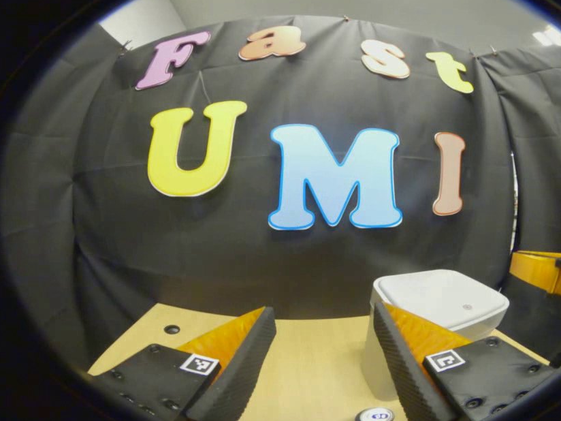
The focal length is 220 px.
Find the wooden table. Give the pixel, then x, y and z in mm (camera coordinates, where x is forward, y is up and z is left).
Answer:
(308, 368), at (421, -466, -46)

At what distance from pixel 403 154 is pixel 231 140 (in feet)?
1.654

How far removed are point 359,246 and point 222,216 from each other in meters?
0.406

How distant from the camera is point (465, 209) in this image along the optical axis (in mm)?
516

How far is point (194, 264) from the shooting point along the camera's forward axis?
0.656 metres

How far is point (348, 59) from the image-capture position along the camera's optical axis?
0.539 m

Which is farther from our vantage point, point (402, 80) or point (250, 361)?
point (402, 80)

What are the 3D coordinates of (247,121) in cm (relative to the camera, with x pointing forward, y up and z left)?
(59.3, 29.4, 10.7)

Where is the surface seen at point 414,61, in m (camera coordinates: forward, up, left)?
(0.494, 0.623, -0.446)

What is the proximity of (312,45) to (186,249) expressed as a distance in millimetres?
884

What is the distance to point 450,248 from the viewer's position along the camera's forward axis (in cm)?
53.0

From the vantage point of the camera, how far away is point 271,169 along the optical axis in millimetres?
595

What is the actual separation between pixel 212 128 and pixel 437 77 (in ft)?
2.645

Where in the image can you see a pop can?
(375, 417)

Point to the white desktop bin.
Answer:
[439,298]

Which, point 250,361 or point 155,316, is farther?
point 155,316

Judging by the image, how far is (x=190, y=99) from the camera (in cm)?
61.2

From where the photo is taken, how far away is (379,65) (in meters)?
0.521

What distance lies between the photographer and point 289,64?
0.565 meters
